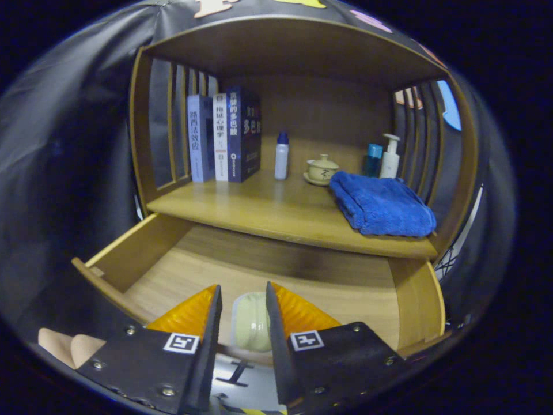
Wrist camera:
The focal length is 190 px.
[request] Compared with point (x=269, y=126), is point (x=183, y=327) farther from the camera? Reply YES or NO.
[reply] NO
[request] Next, the distance between point (x=134, y=119) and point (x=308, y=188).
[reply] 390 mm
[request] Can you tell how far point (x=134, y=119) is from the camera?
[reply] 213 mm
[request] What is the distance between the camera and point (x=308, y=188)?
[reply] 429 mm
[request] what is distance of point (x=393, y=217) to the camera
[reply] 244 mm
[request] What is the distance between the camera and point (x=295, y=131)?
[reply] 505 mm
[request] Find the distance between point (x=183, y=327) and point (x=269, y=126).
[reply] 562 mm
